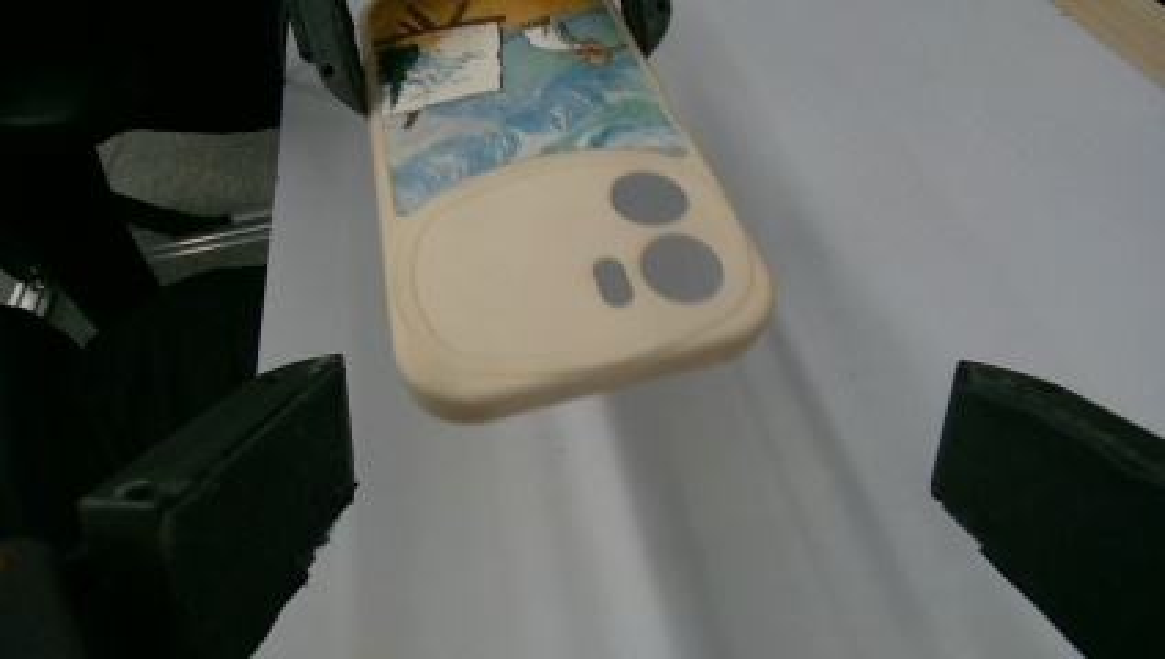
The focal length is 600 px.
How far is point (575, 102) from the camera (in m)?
0.152
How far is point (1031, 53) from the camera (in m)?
0.349
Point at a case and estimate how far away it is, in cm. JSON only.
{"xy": [575, 273], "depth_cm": 12.3}
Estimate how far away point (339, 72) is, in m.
0.158
